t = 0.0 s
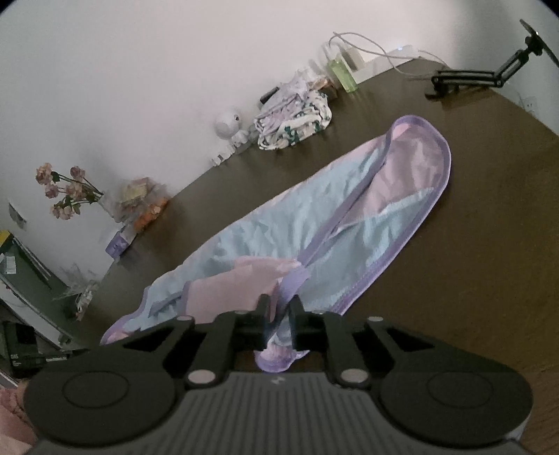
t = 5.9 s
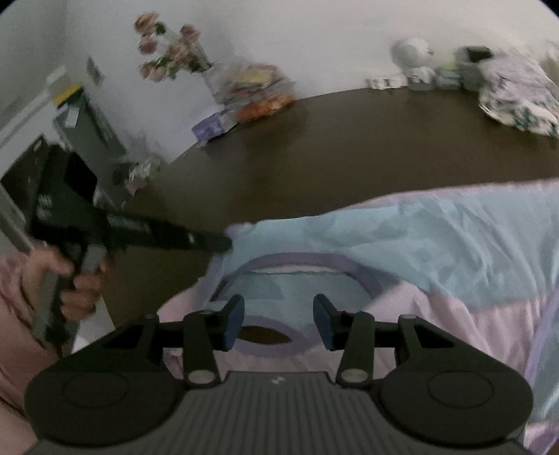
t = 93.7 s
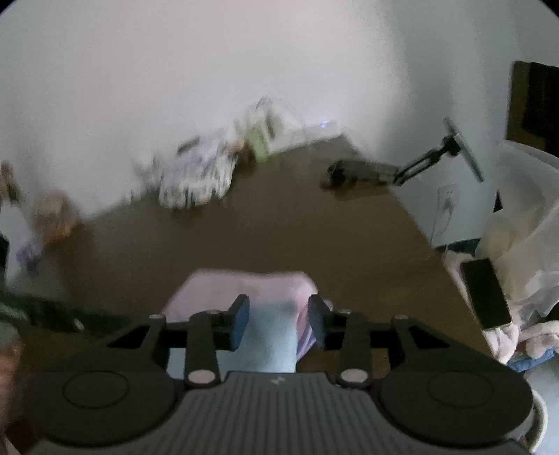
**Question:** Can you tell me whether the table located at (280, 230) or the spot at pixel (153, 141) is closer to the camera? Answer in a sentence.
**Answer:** Looking at the table located at (280, 230) and the spot at pixel (153, 141), the camera sits closer to the table located at (280, 230).

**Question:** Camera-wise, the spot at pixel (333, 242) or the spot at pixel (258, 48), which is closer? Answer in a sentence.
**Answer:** Of the spot at pixel (333, 242) and the spot at pixel (258, 48), the one in front from the camera's view is the spot at pixel (333, 242).

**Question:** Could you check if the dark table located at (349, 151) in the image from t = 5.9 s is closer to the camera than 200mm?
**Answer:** no

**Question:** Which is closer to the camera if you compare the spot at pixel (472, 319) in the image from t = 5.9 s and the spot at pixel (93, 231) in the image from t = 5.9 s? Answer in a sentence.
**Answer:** Between the spot at pixel (472, 319) in the image from t = 5.9 s and the spot at pixel (93, 231) in the image from t = 5.9 s, the one more in the foreground is the spot at pixel (472, 319) in the image from t = 5.9 s.

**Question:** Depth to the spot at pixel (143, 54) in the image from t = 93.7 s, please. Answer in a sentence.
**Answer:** Seen from the camera, the spot at pixel (143, 54) in the image from t = 93.7 s lies at a depth of 529mm.

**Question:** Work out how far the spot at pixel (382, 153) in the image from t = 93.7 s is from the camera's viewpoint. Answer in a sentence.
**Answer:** As far as I can tell, the spot at pixel (382, 153) in the image from t = 93.7 s is 680mm from the camera.

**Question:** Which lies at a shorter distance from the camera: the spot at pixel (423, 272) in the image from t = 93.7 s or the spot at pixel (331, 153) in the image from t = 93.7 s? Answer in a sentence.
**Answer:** Between the spot at pixel (423, 272) in the image from t = 93.7 s and the spot at pixel (331, 153) in the image from t = 93.7 s, the lens is nearest to the spot at pixel (423, 272) in the image from t = 93.7 s.

